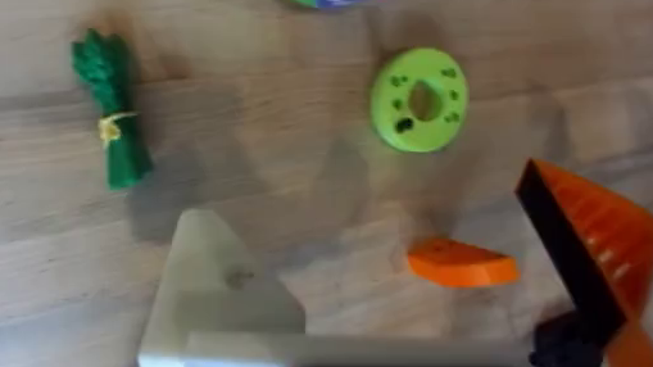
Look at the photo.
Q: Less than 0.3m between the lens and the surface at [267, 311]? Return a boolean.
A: True
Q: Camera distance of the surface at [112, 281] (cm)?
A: 32.2cm.
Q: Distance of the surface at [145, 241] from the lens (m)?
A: 0.332m.
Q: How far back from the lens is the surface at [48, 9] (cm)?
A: 30.5cm.
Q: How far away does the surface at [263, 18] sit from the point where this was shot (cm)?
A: 36.8cm.
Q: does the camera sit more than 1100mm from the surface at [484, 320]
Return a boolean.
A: False
